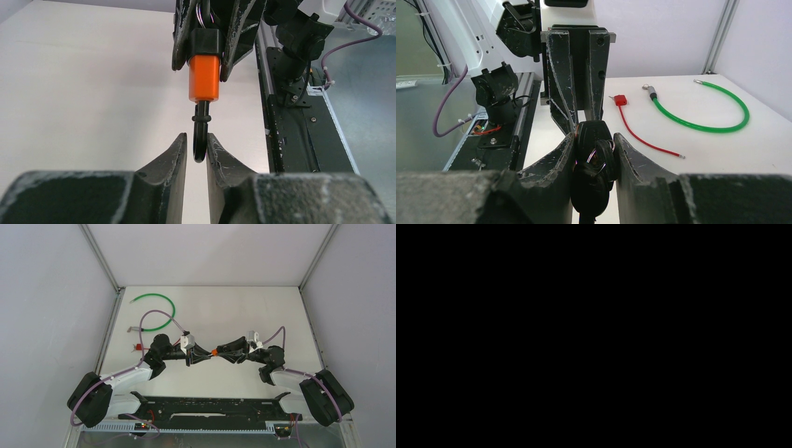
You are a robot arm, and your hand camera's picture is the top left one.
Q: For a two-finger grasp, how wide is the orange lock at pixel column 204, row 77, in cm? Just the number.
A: 1.8
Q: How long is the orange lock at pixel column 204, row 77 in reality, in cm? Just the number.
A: 2.7
